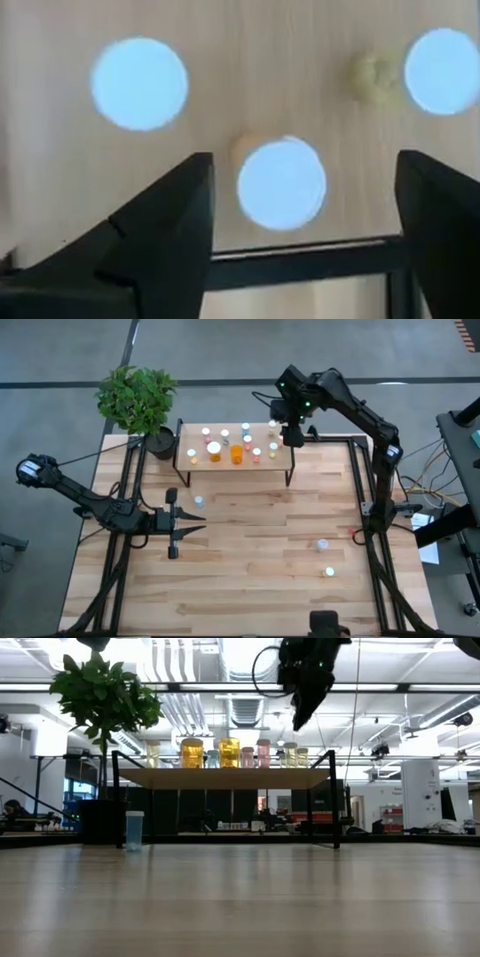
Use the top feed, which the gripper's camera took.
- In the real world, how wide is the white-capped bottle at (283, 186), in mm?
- Approximately 27 mm
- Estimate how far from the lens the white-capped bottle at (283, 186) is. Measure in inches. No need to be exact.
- Approximately 6 in
